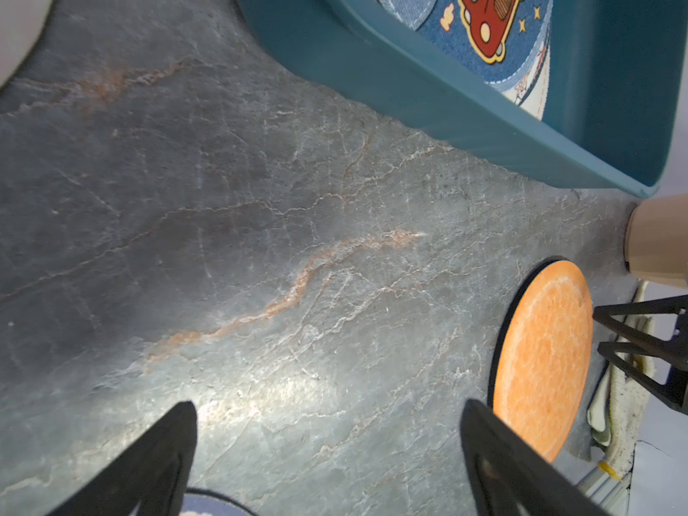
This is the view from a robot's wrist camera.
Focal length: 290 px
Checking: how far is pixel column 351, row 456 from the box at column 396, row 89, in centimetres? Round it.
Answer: 20 cm
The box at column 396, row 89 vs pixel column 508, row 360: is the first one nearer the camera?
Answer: yep
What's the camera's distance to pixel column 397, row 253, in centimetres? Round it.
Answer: 19 cm
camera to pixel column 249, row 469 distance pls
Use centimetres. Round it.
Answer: 15 cm
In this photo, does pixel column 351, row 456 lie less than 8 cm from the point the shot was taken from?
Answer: nope
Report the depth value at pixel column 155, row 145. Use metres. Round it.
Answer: 0.11 m
